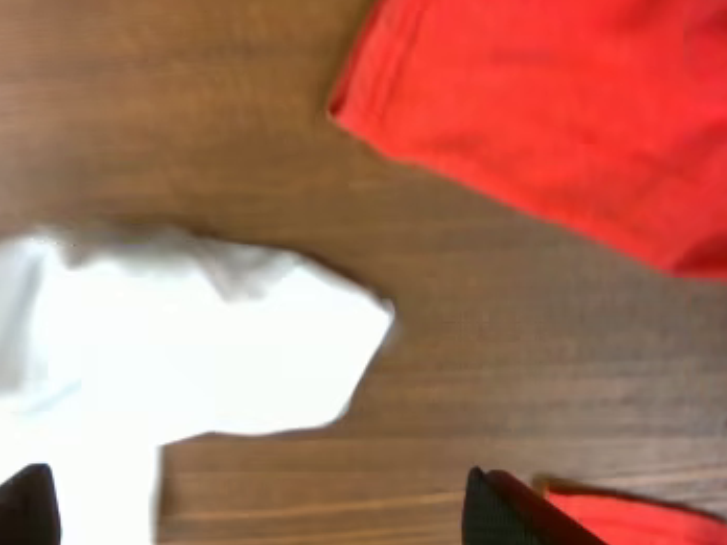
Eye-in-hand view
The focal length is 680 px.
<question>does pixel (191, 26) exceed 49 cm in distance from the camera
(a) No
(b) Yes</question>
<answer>a</answer>
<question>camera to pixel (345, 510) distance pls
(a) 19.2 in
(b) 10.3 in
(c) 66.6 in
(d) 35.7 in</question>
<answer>b</answer>
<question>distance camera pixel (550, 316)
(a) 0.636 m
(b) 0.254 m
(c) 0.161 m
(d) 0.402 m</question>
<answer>b</answer>
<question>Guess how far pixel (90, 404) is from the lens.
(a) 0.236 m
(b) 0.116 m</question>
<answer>a</answer>
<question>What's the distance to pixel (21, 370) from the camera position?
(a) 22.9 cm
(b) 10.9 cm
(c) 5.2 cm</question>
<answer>a</answer>
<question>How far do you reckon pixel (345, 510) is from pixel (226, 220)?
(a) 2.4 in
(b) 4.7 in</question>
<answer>b</answer>
